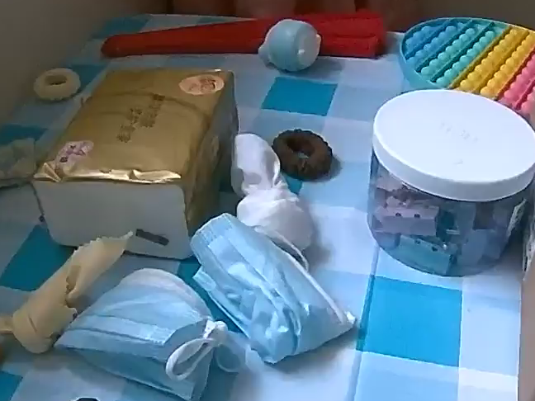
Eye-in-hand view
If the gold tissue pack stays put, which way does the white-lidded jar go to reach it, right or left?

left

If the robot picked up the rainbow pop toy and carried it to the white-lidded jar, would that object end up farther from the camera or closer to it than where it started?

closer

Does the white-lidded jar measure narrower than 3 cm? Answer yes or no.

no

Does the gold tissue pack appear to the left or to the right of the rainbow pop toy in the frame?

left

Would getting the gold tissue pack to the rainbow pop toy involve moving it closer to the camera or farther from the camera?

farther

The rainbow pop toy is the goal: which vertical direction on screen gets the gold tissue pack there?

up

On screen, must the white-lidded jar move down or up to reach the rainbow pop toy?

up

